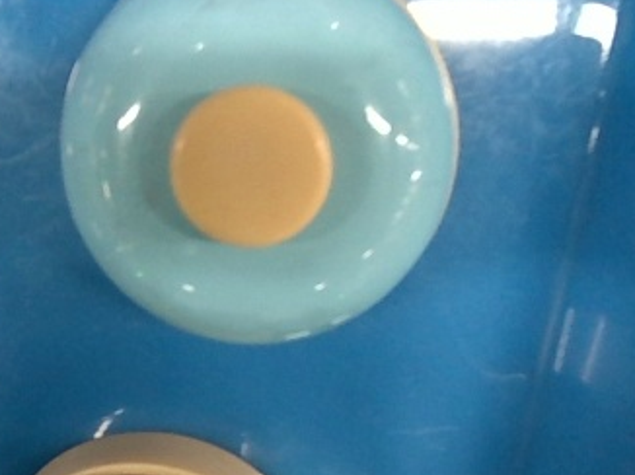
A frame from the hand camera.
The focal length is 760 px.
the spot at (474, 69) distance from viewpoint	13.4 centimeters
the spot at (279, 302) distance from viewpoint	10.5 centimeters
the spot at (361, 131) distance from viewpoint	9.9 centimeters
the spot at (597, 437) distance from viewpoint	13.0 centimeters
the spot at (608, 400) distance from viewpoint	12.9 centimeters
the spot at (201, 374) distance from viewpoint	14.2 centimeters
